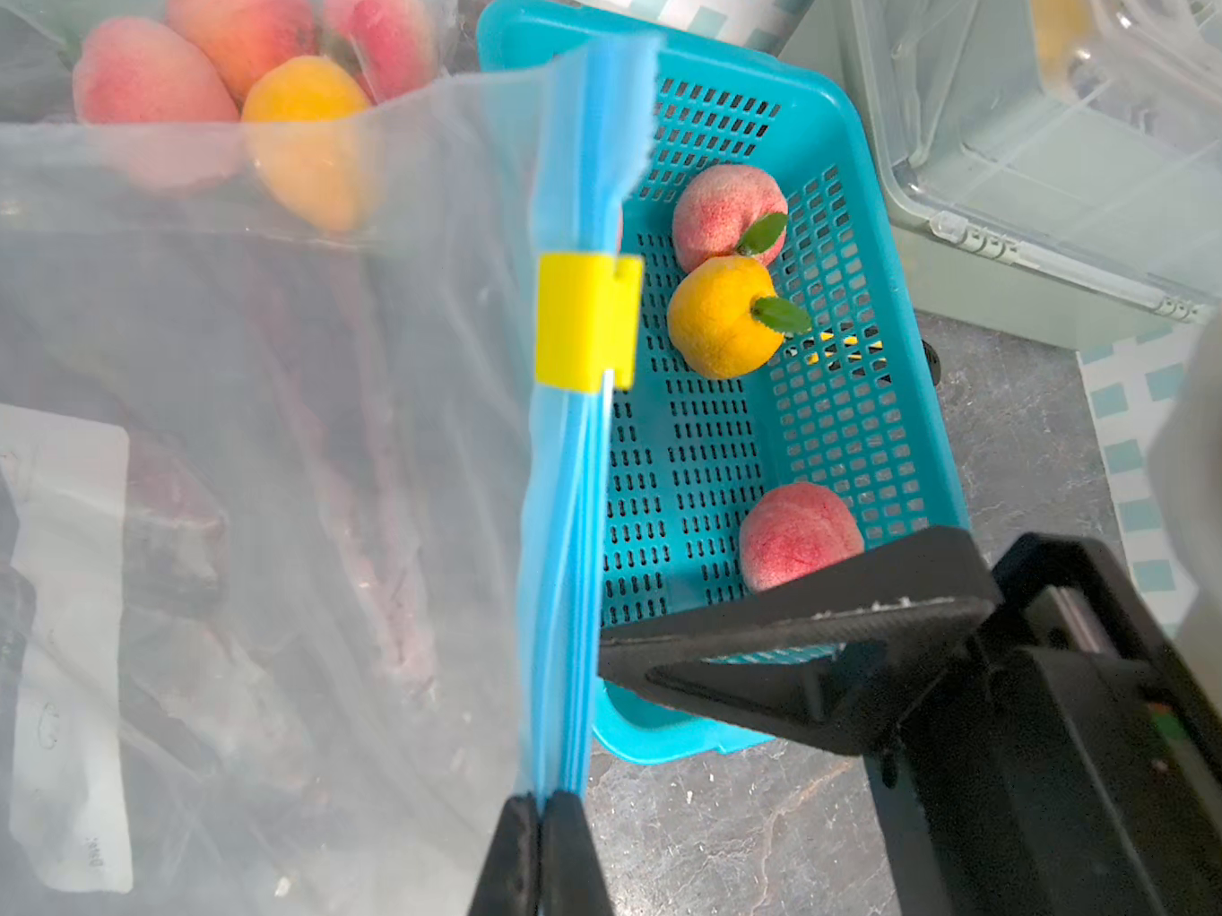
> How wide does the hand have to open to take the pink peach located at 731,197? Report lengths in centimetres.
Looks like 5 centimeters.
> What's the straight distance from the teal basket located at 832,417 over to the pink peach located at 731,197? Report lengths in centimetres.
Around 15 centimeters, point to point.
